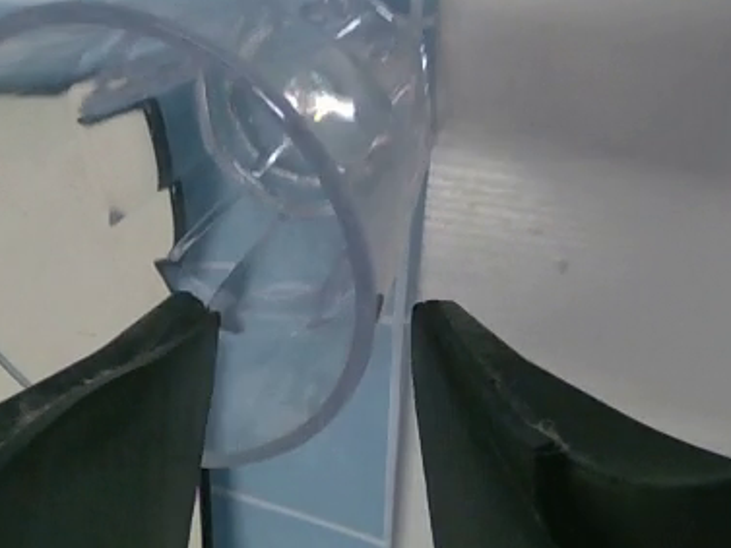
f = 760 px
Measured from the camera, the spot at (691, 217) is nineteen centimetres away.
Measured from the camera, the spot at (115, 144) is nineteen centimetres away.
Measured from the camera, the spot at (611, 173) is nineteen centimetres away.
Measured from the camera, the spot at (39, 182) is twenty-one centimetres away.
